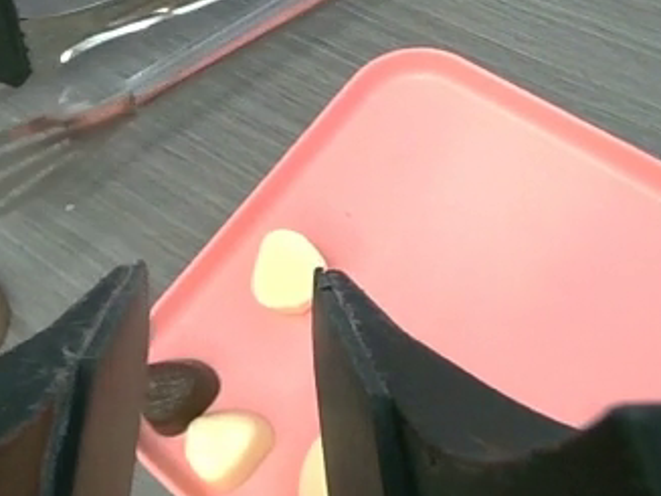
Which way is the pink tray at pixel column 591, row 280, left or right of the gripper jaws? right
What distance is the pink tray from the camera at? 308 mm
